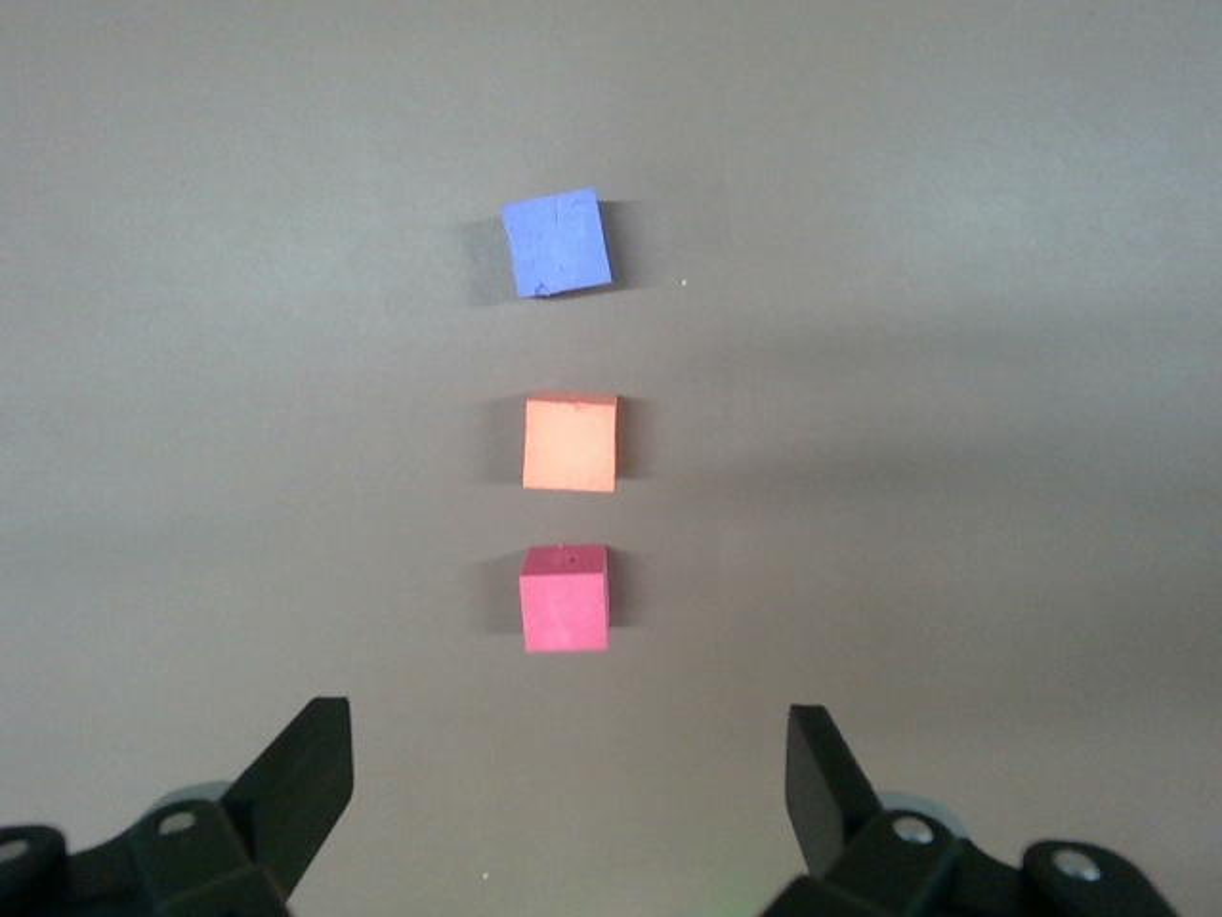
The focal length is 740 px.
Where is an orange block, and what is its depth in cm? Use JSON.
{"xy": [569, 428], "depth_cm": 49.8}
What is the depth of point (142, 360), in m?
0.55
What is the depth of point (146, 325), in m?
0.54
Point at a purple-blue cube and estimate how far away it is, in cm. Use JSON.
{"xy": [558, 249], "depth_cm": 47.0}
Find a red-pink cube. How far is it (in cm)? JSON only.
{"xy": [566, 610], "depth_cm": 53.1}
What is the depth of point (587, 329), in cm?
54.1
